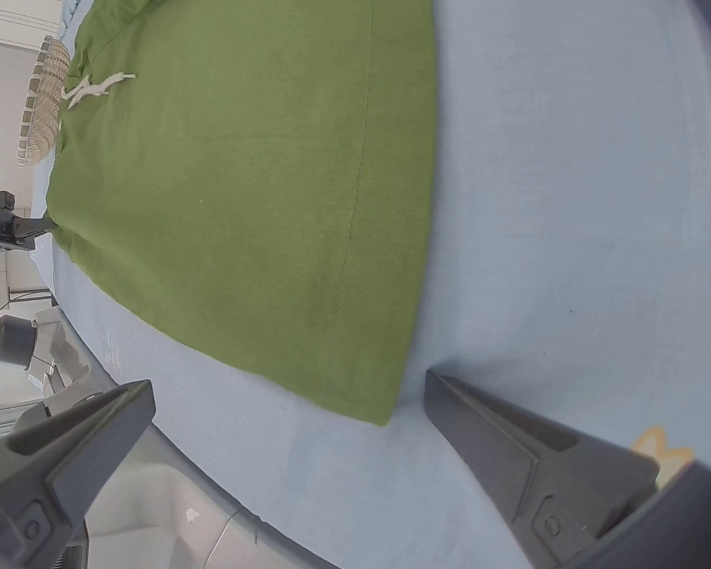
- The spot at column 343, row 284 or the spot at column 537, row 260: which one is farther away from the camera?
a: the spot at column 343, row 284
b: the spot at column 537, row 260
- a
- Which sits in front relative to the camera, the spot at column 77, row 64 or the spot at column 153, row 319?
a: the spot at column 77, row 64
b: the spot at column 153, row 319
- b
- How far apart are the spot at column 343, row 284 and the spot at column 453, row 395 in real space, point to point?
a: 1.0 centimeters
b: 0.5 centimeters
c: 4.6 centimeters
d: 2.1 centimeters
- c
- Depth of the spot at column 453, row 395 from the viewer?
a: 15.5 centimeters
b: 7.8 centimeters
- b
